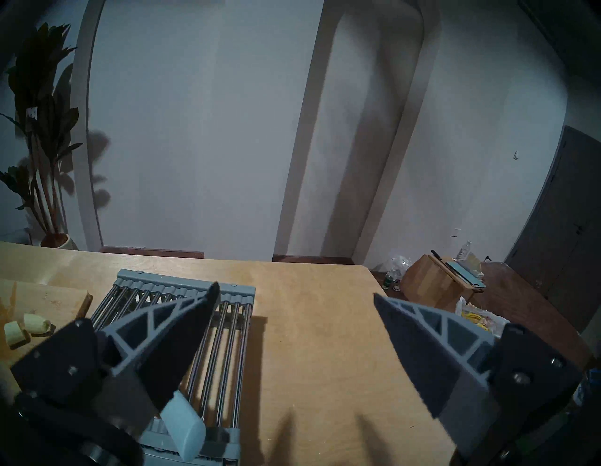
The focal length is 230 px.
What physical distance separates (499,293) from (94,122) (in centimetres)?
377.2

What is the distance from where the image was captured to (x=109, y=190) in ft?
4.56

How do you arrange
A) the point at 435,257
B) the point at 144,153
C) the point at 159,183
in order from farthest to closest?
the point at 435,257 → the point at 159,183 → the point at 144,153

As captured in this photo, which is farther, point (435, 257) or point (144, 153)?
point (435, 257)

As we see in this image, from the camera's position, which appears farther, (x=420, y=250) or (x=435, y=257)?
(x=420, y=250)

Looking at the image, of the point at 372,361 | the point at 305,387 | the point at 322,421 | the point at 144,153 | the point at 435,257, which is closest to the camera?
the point at 322,421

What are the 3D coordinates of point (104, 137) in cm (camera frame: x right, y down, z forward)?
(-120.8, -60.3, 122.8)

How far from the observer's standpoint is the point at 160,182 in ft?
4.77

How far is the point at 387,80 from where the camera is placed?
144.0cm

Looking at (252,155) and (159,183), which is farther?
(159,183)

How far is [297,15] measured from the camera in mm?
1007

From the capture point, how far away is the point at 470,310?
1.28 metres

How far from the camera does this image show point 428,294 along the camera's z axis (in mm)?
1557

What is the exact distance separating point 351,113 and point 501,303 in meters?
2.30

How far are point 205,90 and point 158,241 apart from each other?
1117 millimetres

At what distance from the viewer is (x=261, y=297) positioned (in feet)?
1.52

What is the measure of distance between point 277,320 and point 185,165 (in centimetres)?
137.4

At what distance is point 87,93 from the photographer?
106.7 cm

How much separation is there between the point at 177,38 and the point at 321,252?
1.83 m

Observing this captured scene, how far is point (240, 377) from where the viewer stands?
9.45 inches

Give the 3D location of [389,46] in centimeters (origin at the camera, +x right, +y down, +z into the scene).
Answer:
(61.3, -125.2, 132.5)

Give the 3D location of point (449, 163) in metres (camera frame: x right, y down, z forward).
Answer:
(1.179, -0.544, 1.643)

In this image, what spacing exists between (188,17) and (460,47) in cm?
173.1
